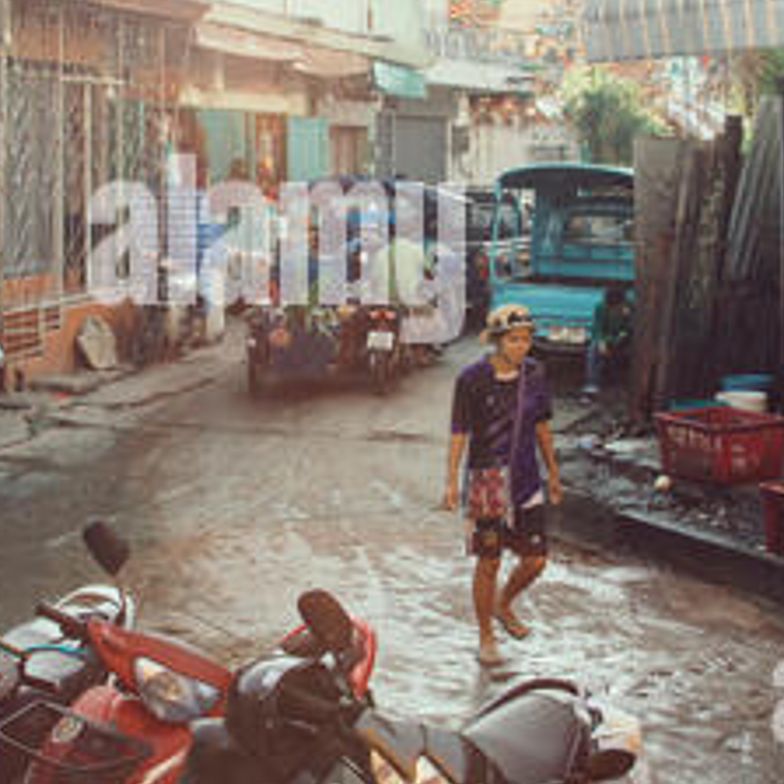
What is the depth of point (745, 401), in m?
11.109
